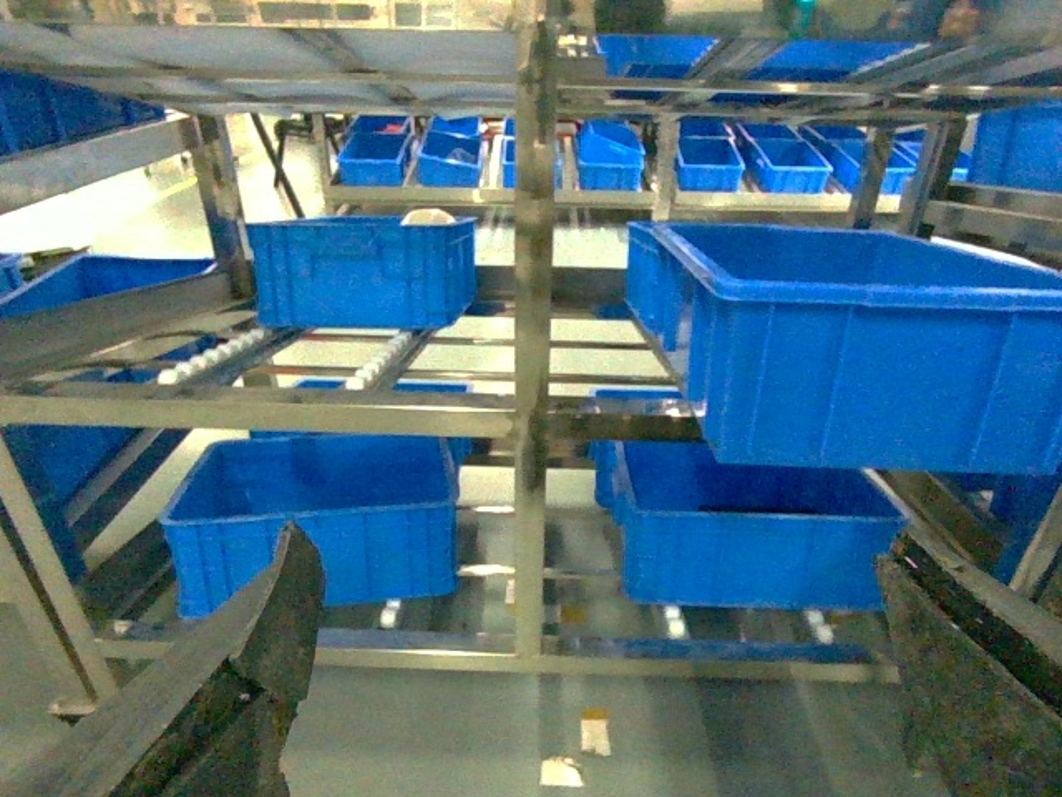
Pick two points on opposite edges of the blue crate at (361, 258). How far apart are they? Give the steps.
Actual size ≈ 16.2 cm
Endpoints: (361, 218), (361, 326)
Size in the image = 326 - 218 = 108 px
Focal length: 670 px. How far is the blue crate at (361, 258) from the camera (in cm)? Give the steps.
Depth = focal length · actual size / size in the image = 670 · 16.2 / 108 = 100.5 cm
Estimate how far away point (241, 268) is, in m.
1.35
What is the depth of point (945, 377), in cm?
57.8
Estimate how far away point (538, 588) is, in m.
0.91
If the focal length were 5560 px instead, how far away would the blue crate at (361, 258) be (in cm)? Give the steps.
Depth = focal length · actual size / size in the image = 5560 · 16.2 / 108 = 834.0 cm
